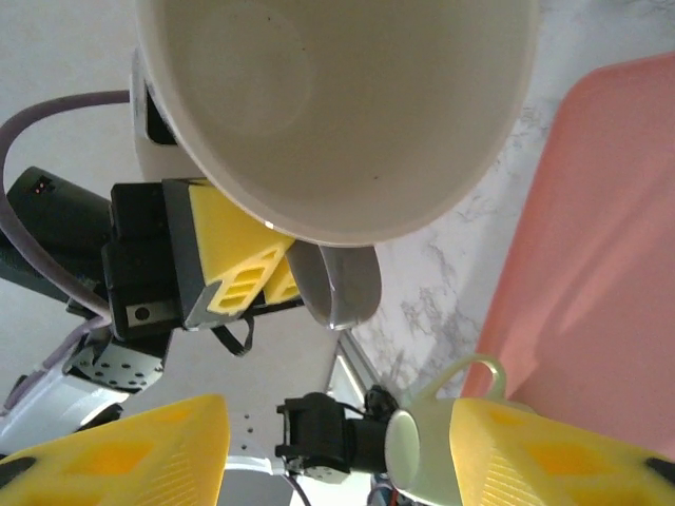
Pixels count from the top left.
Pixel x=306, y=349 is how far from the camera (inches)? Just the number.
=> 31.7
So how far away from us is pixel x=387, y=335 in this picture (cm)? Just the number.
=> 61.0
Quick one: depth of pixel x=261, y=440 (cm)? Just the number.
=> 45.6
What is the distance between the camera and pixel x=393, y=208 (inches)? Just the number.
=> 3.9
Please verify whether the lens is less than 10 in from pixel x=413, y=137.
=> yes
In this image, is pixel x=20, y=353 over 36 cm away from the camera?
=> yes
